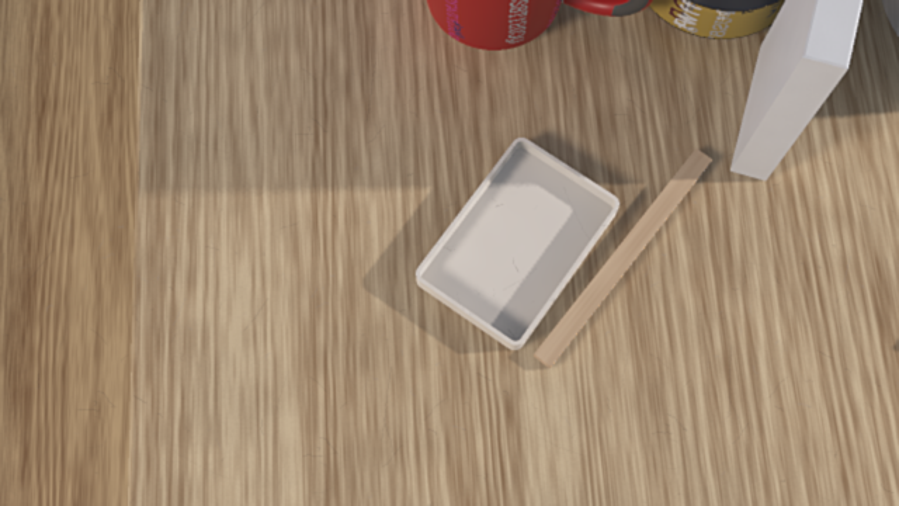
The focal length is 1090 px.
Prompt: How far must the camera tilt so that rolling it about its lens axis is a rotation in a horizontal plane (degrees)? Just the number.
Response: 18

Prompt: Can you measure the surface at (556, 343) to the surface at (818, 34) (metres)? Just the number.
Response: 0.171

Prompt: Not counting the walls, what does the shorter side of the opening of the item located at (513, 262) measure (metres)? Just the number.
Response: 0.055

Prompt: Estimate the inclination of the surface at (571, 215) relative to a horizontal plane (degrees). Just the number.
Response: 0

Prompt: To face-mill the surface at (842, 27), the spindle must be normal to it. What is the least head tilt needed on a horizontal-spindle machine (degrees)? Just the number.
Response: 90

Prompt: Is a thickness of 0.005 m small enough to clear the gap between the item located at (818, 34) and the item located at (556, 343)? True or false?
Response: True.

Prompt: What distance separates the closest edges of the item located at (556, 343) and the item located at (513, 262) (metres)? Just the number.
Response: 0.007

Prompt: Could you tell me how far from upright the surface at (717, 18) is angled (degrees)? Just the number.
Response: 0

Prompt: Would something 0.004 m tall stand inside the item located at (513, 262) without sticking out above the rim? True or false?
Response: True.

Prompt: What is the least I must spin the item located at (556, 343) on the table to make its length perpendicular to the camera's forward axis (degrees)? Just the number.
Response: 51

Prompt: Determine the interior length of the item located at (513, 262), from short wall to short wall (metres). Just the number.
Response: 0.082

